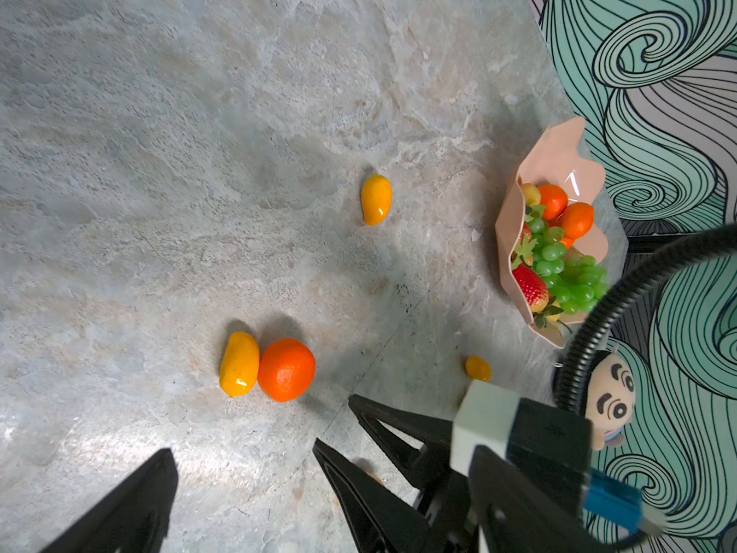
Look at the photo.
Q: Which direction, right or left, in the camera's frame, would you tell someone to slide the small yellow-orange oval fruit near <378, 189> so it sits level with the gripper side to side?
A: left
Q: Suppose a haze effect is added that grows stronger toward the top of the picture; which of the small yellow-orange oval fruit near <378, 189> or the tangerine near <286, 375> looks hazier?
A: the small yellow-orange oval fruit
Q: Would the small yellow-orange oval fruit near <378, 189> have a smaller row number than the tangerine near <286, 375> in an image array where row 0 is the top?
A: yes
